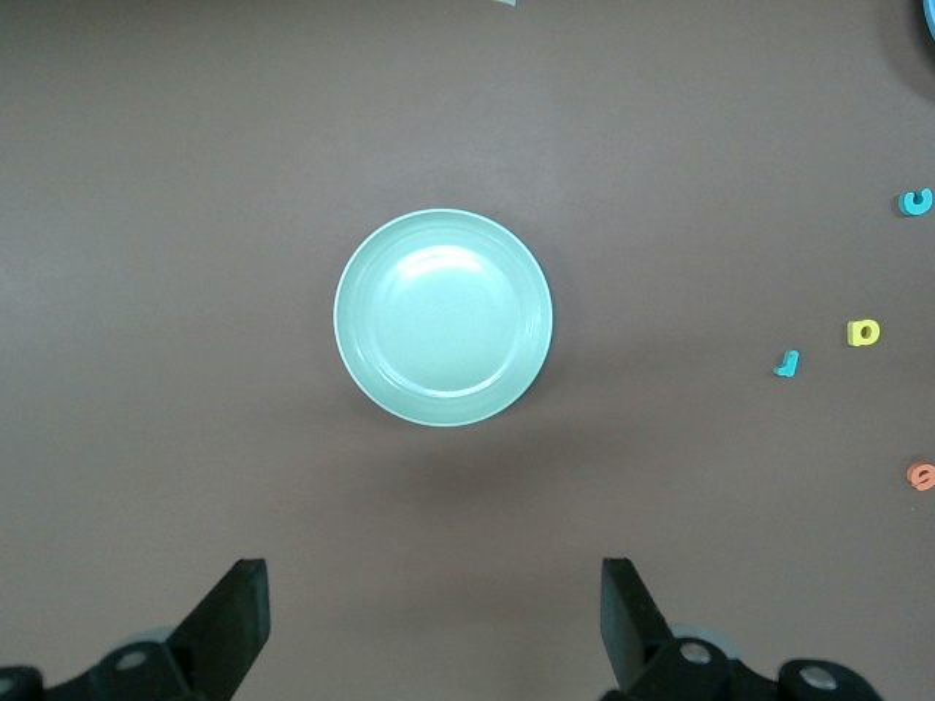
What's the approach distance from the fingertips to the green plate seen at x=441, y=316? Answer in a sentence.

The fingertips would draw level with the green plate seen at x=441, y=316 after a forward move of 0.370 m.

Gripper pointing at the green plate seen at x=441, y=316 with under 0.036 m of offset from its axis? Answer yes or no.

No.

